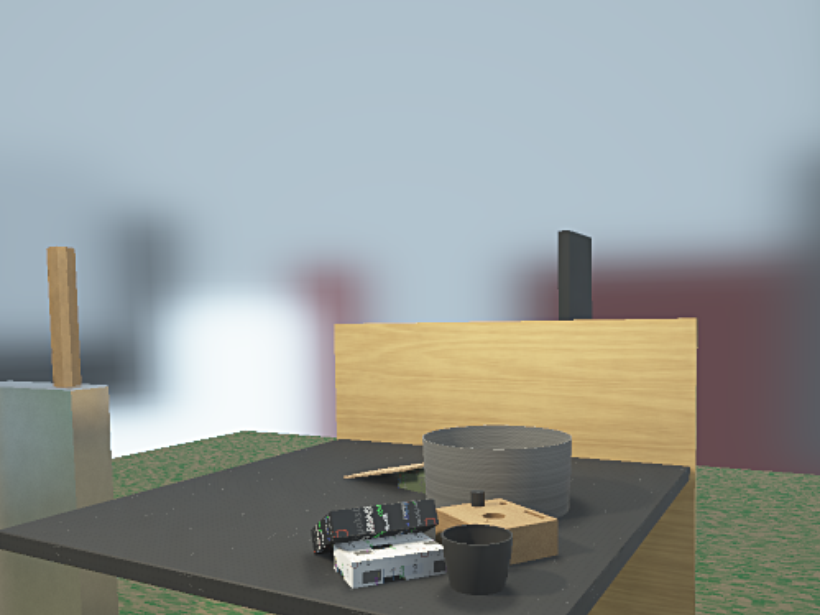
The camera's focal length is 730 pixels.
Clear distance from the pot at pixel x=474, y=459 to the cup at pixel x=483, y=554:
21.2 cm
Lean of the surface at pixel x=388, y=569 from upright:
0°
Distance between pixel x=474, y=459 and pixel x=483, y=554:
30.4 cm
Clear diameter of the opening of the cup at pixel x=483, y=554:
8.2 cm
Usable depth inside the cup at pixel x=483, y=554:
6.0 cm
